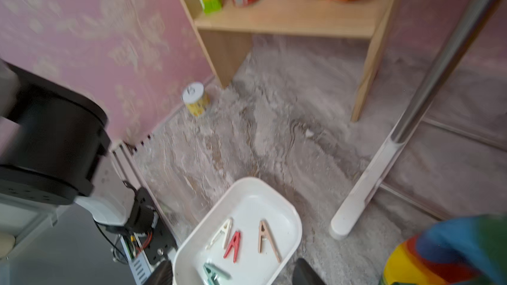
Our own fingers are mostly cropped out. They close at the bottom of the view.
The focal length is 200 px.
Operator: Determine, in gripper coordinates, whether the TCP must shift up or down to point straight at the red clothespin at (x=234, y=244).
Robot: down
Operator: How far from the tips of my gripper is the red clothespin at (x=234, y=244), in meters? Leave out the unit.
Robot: 0.347
